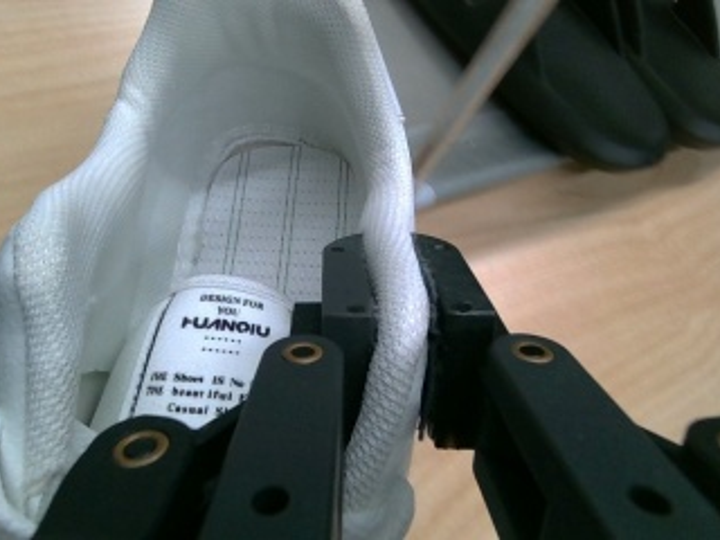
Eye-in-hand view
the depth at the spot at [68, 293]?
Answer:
About 9 cm.
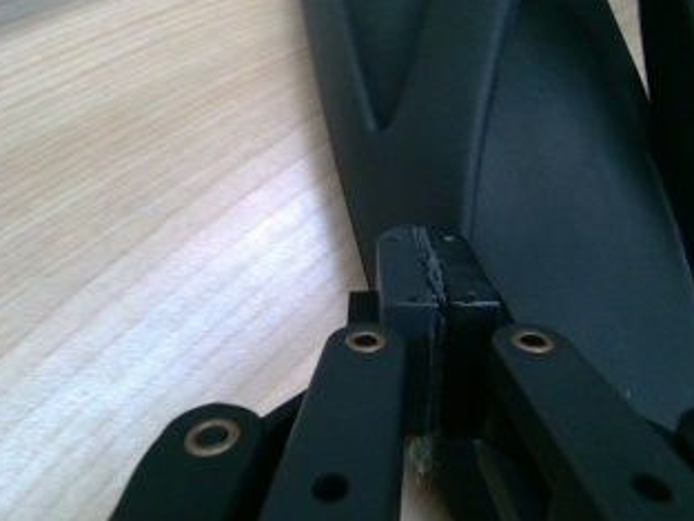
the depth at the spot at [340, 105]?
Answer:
About 14 cm.
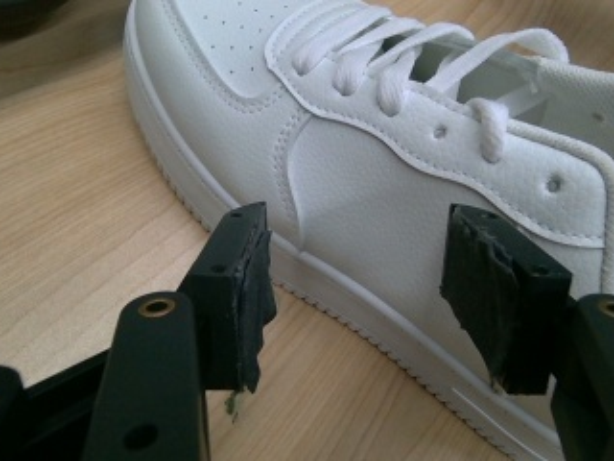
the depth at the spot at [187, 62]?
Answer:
About 15 cm.
